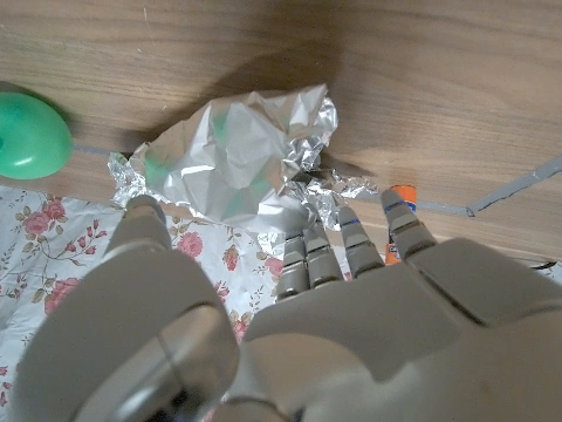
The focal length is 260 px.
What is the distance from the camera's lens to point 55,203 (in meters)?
0.637

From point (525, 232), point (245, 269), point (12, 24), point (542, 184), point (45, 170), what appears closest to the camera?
point (12, 24)

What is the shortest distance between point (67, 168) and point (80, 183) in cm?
7.1

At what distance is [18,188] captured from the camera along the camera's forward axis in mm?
617

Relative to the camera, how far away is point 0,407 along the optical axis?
1.673 feet

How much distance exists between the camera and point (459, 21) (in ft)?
0.411

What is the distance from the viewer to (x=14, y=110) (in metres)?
0.226

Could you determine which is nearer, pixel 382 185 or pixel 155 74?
pixel 155 74

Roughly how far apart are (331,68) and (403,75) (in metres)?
0.043

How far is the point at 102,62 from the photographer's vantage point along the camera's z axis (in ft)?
0.638

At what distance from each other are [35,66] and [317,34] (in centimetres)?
22.3

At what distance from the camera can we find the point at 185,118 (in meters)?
0.239

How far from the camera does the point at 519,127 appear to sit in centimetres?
17.6

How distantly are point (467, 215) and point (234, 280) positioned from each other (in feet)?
1.386

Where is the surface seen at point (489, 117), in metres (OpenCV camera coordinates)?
(0.140, -0.057, 0.173)

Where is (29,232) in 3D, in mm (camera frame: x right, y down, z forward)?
(-588, 47, 621)

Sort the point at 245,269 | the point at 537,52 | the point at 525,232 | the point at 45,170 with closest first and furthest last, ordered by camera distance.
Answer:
the point at 537,52 → the point at 45,170 → the point at 525,232 → the point at 245,269

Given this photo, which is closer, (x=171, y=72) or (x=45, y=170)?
(x=171, y=72)

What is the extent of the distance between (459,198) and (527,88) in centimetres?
14.7

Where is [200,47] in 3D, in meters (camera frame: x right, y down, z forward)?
(-0.050, -0.093, 0.166)

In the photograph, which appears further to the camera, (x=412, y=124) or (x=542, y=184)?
(x=542, y=184)

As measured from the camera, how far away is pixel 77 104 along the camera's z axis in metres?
0.249

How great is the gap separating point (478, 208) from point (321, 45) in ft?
0.842
